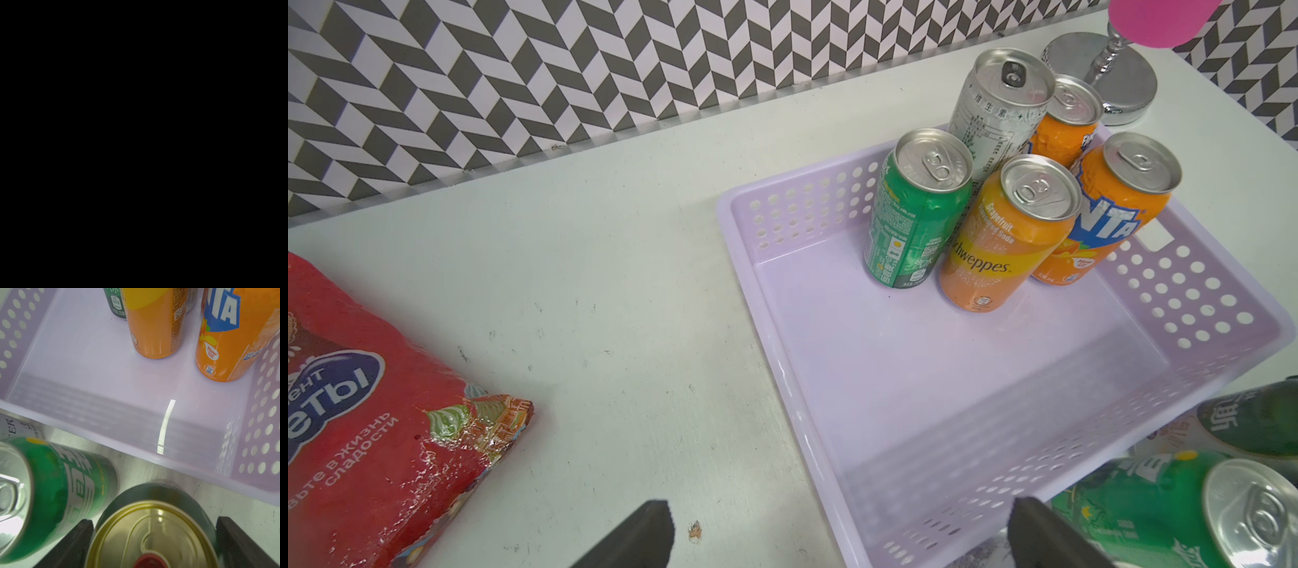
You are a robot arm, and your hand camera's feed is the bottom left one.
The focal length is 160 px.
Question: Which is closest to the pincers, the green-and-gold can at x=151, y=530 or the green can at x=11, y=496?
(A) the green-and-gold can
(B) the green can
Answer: A

